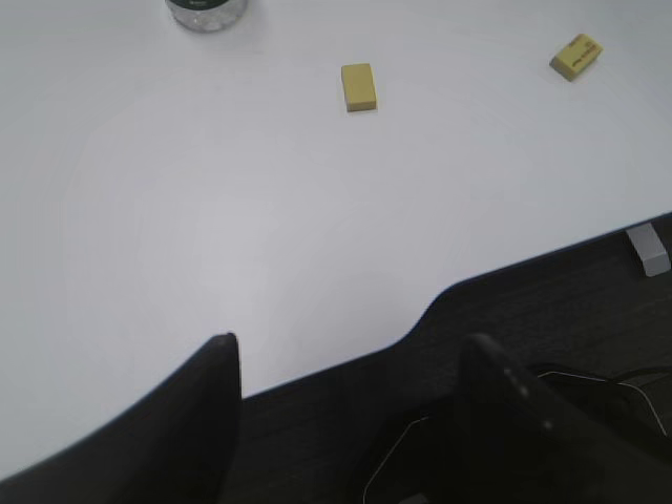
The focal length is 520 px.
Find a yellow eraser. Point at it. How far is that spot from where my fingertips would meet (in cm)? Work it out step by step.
Where the fingertips would meet: at (346, 370), depth ≈ 12.0 cm
Yellow eraser: at (358, 76), depth ≈ 37.4 cm
Ahead = object depth - fingertip depth = 37.4 - 12.0 = 25.4 cm
Right of the fingertips ≈ 1.3 cm
Down from the fingertips ≈ -14.6 cm
Distance = sqrt(ahead^2 + right^2 + down^2) = sqrt(25.4^2 + 1.3^2 + (-14.6)^2) = 29.3 cm
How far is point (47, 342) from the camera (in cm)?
31.4
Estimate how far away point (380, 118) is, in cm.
37.5
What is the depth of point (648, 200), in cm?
35.8
